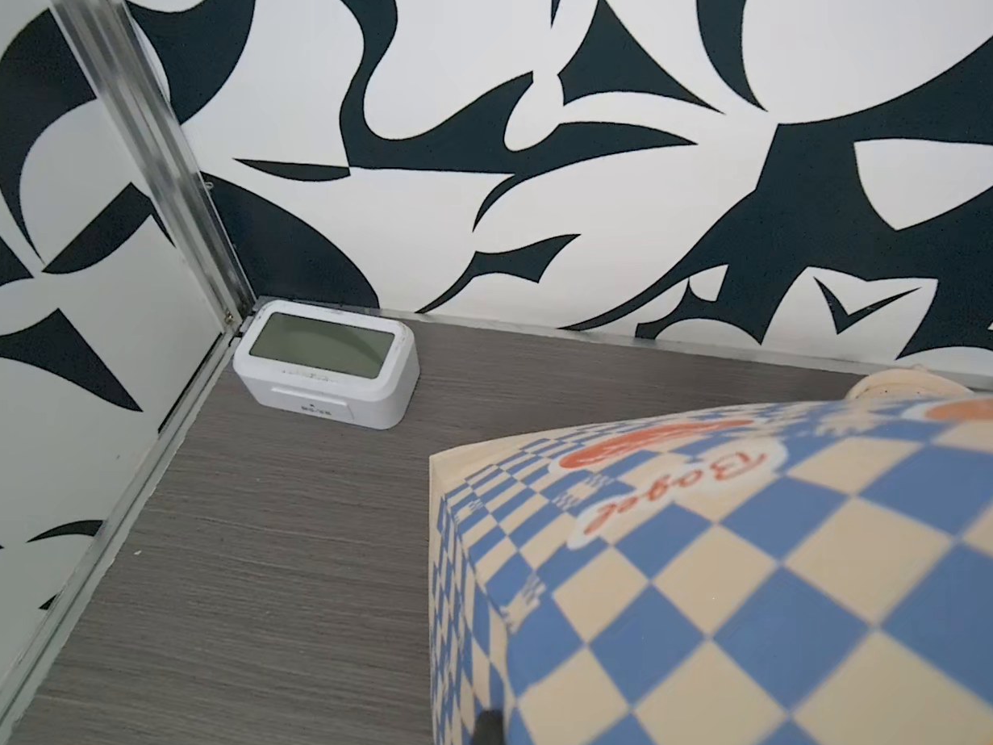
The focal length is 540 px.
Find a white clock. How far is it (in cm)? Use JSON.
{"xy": [322, 361], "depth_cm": 42.7}
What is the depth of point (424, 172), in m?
0.449
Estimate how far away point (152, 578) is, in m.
0.375
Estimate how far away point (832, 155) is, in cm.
39.6
